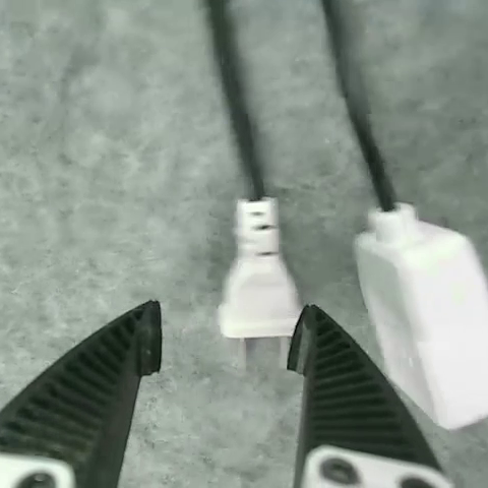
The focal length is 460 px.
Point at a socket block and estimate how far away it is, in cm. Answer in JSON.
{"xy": [433, 325], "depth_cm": 11.0}
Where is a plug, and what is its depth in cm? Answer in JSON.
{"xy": [259, 295], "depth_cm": 13.4}
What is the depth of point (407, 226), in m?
0.11
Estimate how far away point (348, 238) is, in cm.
13.3
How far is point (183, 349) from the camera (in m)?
0.14
